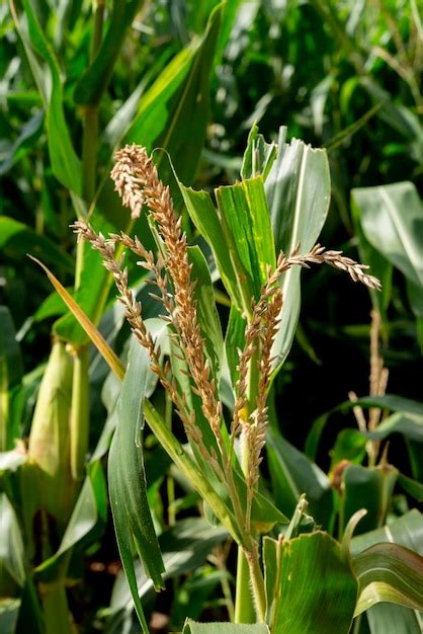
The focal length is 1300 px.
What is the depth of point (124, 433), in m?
1.088
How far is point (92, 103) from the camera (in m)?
1.558
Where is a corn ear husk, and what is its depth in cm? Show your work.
Position in the image: (53, 441)
Opposite edges: (57, 341), (59, 532)
Size in the image = √((59 - 57)² + (532 - 341)²) = 191 px
True size ≈ 22.1 cm
Distance from the camera = focal length × true size / size in the image = 1300 × 22.1 / 191 = 150.4 cm
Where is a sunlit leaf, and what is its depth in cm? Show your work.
Position in the image: (133, 478)
Opposite edges: (133, 338), (145, 630)
Size in the image = √((145 - 133)² + (630 - 338)²) = 292 px
True size ≈ 24.3 cm
Distance from the camera = focal length × true size / size in the image = 1300 × 24.3 / 292 = 108.2 cm
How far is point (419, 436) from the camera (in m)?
1.548
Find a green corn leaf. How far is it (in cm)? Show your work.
Position in the image: (151, 129)
Opposite edges: (66, 338), (218, 7)
Size in the image = √((218 - 66)² + (338 - 7)²) = 364 px
True size ≈ 41.6 cm
Distance from the camera = focal length × true size / size in the image = 1300 × 41.6 / 364 = 148.6 cm
